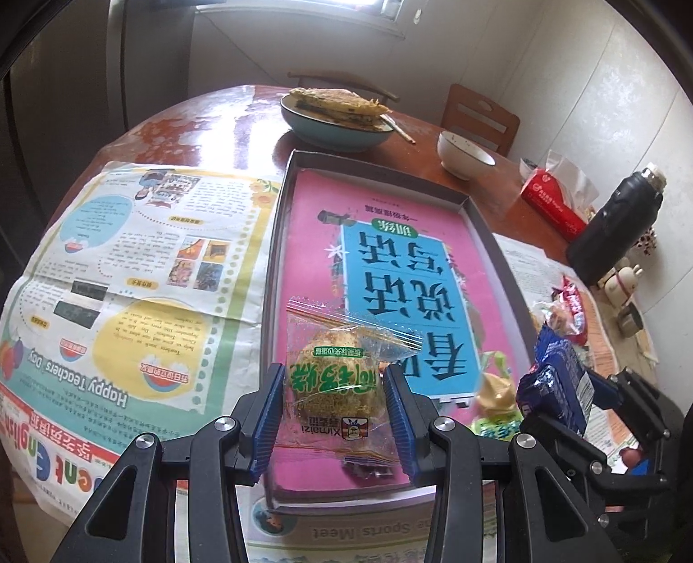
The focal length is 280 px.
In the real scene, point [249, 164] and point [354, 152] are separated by 162 mm, point to point.
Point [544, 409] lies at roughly 96 mm from the camera.
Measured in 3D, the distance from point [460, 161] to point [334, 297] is 367 mm.
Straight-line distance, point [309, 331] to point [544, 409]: 119 mm.
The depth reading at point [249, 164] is 303 mm.
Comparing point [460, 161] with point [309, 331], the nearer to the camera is point [309, 331].
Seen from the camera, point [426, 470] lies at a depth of 61 mm.
